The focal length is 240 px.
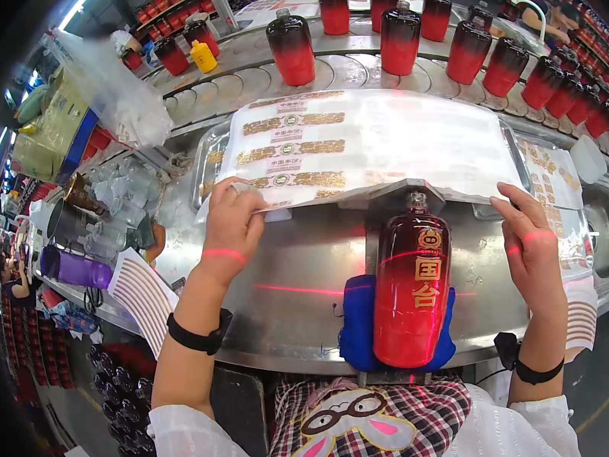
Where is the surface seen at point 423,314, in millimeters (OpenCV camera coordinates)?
(116, 84, 199)

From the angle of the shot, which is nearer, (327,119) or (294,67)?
(327,119)

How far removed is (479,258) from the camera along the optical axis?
1.005ft

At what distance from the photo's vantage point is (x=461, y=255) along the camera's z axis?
31.6 centimetres

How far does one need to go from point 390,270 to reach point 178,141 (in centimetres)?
61.1

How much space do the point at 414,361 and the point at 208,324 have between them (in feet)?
0.812

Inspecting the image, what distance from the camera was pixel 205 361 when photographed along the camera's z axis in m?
0.255

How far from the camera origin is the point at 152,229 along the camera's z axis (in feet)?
1.485

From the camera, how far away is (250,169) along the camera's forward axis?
384 millimetres

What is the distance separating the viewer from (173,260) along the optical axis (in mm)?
429

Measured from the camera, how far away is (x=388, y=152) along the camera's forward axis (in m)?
0.329

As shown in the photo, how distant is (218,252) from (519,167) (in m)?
0.516

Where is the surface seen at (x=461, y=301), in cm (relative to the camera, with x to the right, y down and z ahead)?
(24.4, 11.4, 29.4)

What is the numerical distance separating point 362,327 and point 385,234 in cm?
12.6

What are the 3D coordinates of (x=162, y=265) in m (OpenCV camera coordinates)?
(-0.305, 0.073, 0.430)

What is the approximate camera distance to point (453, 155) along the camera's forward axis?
305 mm

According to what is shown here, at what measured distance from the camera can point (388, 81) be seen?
432 millimetres

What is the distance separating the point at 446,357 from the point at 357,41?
748 millimetres

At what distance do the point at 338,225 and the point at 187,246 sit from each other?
0.297 metres
